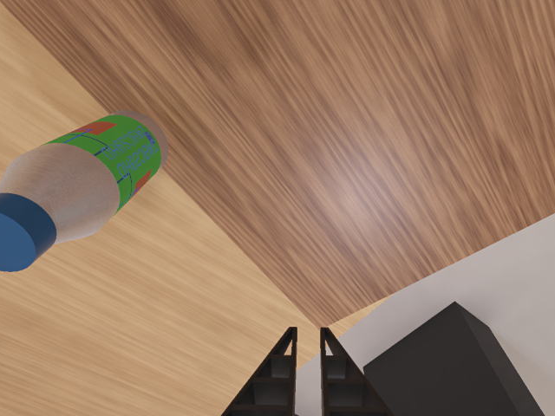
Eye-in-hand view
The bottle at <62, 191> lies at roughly 16 cm from the camera.
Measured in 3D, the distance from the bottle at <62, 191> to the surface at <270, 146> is 13 cm.
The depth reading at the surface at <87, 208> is 16 cm.
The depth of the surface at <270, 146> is 24 cm.
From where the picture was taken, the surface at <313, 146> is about 24 cm away.
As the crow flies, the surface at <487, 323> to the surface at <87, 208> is 155 cm.
